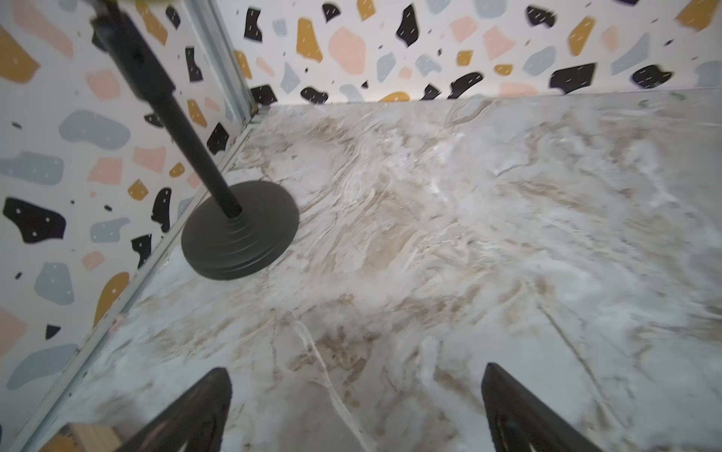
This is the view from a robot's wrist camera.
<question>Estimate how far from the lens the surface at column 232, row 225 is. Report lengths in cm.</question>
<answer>23.9</answer>
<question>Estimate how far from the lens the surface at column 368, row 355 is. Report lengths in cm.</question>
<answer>17.3</answer>
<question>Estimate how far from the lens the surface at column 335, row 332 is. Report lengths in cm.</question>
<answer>18.4</answer>
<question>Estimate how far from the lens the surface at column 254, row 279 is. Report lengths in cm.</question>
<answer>21.9</answer>
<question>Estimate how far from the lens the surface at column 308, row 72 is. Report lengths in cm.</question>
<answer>41.3</answer>
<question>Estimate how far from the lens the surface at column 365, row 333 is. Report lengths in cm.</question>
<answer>18.2</answer>
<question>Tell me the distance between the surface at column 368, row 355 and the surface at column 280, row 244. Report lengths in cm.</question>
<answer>11.8</answer>
